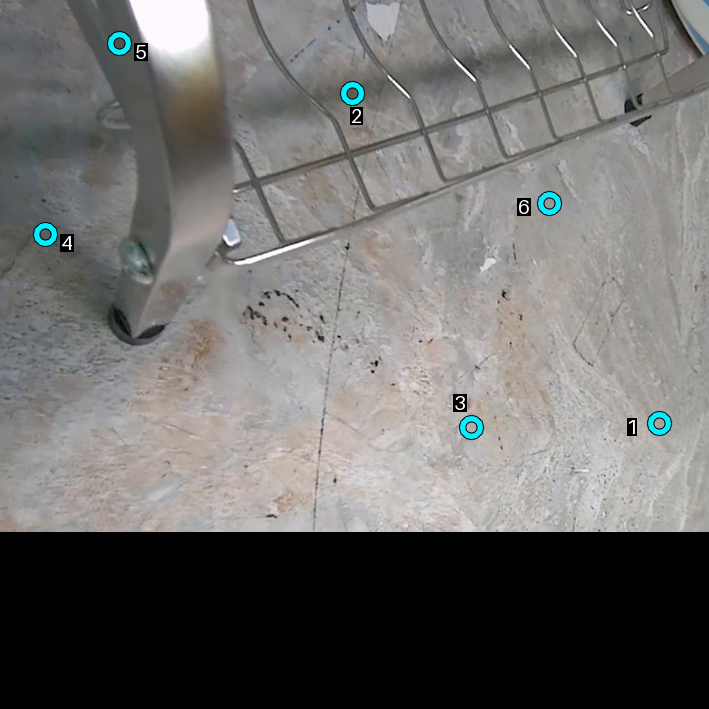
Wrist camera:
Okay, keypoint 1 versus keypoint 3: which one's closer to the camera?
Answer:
Keypoint 3
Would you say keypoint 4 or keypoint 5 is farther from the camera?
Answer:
Keypoint 4
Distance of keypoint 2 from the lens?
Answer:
27.8cm
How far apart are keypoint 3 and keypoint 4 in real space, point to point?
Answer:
17.1cm
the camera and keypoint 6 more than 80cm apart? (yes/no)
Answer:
No
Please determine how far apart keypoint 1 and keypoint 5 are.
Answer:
33.1cm
